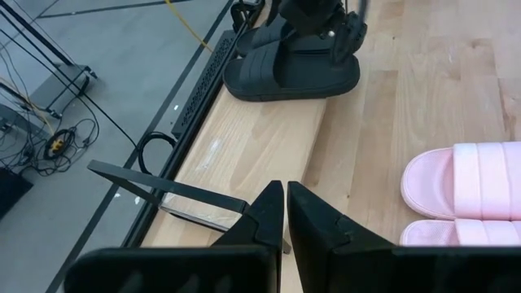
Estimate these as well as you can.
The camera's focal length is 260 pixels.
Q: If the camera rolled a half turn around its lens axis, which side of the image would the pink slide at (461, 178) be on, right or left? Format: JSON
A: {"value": "left"}
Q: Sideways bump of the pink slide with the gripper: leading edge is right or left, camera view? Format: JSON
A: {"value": "right"}
